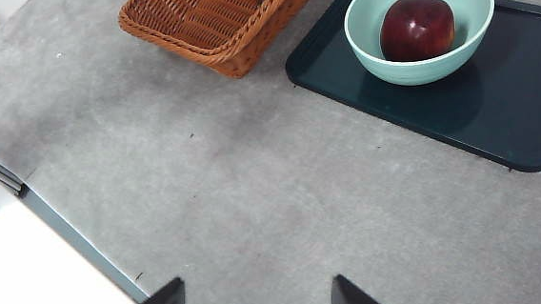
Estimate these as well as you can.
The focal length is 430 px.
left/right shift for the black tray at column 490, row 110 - right 19.7 cm
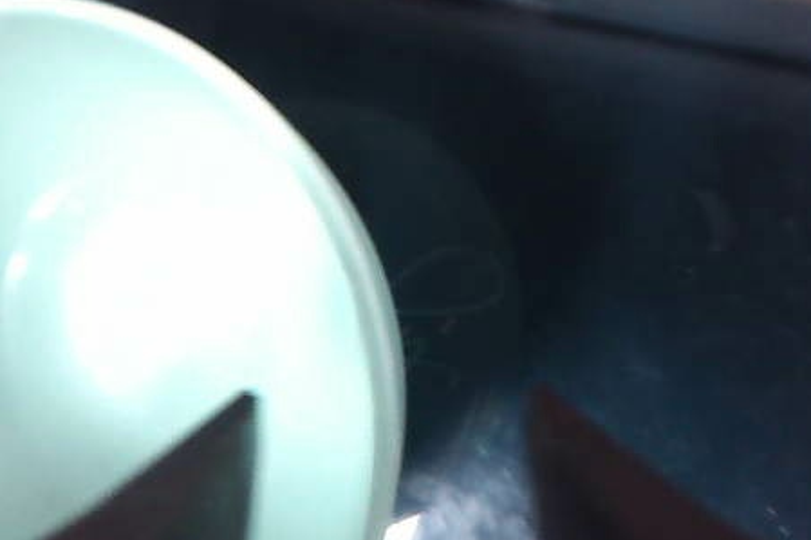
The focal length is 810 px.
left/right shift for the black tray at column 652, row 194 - right 4.5 cm
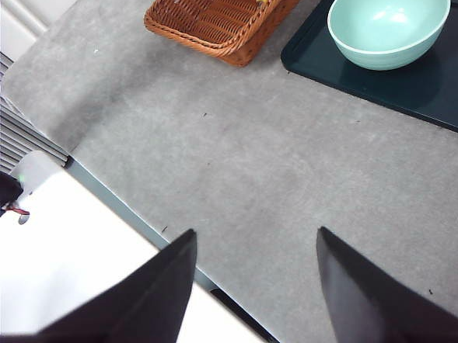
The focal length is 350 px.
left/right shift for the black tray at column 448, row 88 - right 19.8 cm
